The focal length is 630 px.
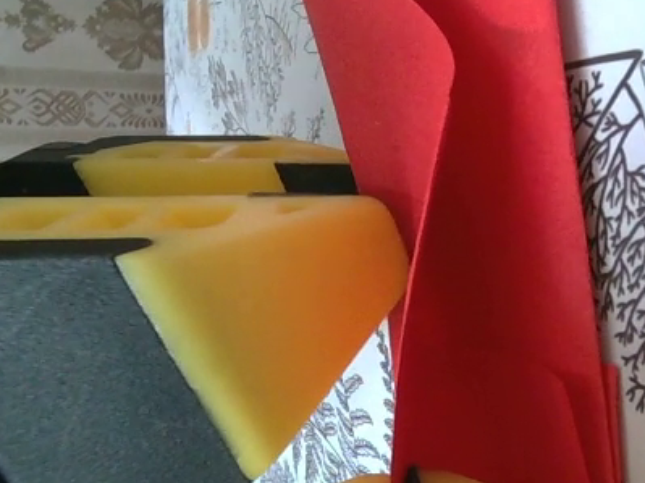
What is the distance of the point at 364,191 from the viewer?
10.8cm

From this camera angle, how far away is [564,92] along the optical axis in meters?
0.075

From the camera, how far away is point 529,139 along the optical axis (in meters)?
0.079

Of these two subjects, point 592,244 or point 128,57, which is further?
point 128,57

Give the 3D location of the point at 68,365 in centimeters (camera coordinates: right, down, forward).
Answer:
(-3.1, 1.5, 8.2)

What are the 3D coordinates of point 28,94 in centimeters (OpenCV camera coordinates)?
(-24.9, -12.5, 57.4)

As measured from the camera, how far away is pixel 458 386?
95mm

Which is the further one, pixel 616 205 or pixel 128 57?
pixel 128 57

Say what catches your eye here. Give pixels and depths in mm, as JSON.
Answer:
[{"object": "paper", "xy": [485, 194], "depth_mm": 87}]

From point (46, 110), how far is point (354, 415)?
1.697 feet

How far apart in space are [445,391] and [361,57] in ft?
0.181

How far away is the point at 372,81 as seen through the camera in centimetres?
10.2

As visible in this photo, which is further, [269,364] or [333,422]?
[333,422]

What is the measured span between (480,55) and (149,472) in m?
0.072

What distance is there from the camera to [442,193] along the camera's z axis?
95 mm

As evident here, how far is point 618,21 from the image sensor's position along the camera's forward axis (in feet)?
0.225

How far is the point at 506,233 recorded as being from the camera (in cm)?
8.4
